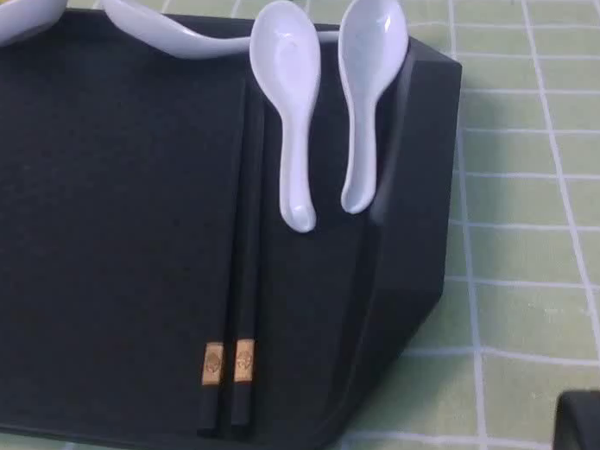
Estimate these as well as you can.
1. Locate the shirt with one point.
I can't find the shirt in this picture.
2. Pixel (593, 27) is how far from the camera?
Looks like 51.9cm.
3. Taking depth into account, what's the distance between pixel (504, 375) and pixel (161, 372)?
Straight line: 13.6cm.
